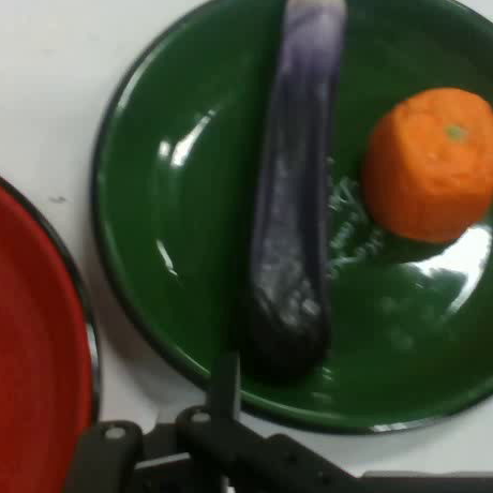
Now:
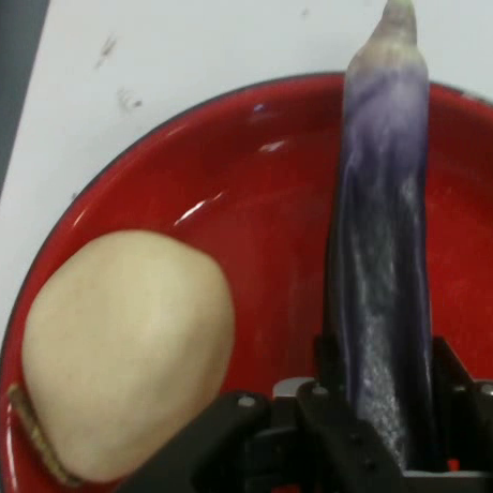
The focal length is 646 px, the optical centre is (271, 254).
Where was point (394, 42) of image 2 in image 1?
out of view
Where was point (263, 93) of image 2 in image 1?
out of view
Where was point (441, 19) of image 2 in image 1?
out of view
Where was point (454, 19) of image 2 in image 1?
[11, 90]
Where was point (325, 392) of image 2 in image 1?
on the gripper
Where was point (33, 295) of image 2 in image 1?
out of view
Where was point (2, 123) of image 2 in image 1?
out of view
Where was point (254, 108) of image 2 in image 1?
out of view
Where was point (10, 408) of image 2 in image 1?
out of view
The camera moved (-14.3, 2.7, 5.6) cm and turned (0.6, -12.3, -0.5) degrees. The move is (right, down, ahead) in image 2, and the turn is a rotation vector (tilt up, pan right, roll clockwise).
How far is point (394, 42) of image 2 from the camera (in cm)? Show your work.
Match in image 1: out of view, so can't triangulate
Depth ≈ 19.0 cm
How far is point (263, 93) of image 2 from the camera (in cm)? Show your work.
Match in image 1: out of view, so can't triangulate
Depth ≈ 26.3 cm
